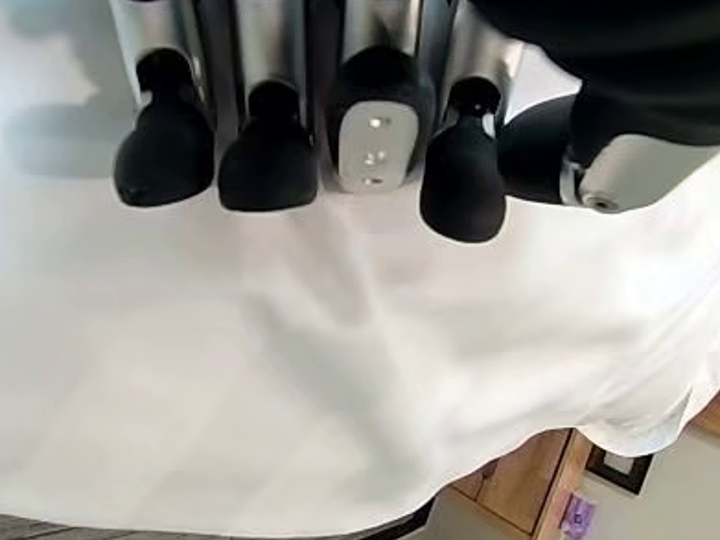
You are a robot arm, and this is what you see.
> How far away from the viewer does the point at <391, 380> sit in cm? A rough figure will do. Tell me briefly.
Roughly 18 centimeters from the viewpoint.
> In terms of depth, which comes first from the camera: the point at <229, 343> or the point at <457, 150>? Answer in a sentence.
The point at <457, 150> is in front.
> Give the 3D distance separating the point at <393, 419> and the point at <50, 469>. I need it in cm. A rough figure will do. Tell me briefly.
Roughly 10 centimeters.
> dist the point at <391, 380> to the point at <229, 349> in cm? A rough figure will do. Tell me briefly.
About 5 centimeters apart.
